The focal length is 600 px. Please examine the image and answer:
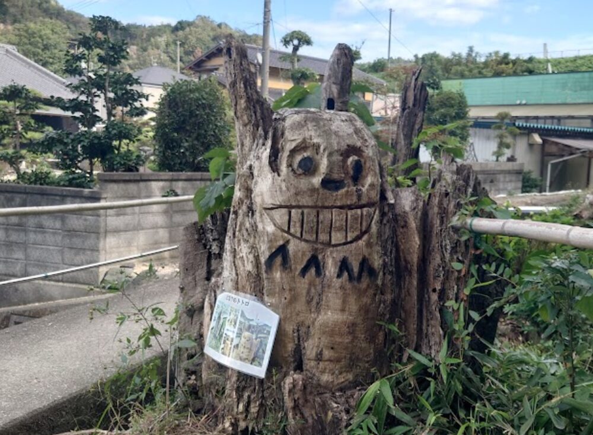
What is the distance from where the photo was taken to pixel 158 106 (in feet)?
30.5

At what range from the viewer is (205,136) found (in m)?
8.98

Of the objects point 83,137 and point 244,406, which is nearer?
point 244,406

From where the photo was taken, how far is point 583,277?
6.31 ft

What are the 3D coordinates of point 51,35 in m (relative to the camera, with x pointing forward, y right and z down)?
(34.22, -13.90, -10.34)

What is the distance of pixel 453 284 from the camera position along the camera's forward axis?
2.41 metres

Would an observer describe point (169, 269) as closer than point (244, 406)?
No

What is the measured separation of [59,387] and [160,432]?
1.02 m

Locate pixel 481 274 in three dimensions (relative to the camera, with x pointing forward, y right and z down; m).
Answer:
(2.52, 0.77, 0.24)

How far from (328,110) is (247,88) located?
36cm

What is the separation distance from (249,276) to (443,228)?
80 cm

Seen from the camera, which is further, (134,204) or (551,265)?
(134,204)

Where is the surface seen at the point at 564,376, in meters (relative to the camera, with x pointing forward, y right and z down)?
(2.28, 1.01, 0.60)

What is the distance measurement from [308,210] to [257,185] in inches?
9.4

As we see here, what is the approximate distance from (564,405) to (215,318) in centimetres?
133

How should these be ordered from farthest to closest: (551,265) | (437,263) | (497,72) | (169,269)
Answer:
(497,72) > (169,269) > (437,263) > (551,265)

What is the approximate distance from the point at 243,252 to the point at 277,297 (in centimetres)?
24

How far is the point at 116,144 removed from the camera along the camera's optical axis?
891cm

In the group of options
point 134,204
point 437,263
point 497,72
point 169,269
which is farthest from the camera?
point 497,72

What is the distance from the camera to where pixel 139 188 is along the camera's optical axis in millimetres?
7934

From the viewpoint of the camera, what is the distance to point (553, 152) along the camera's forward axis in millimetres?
19422

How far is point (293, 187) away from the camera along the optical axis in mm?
2291

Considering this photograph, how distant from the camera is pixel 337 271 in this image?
229 cm
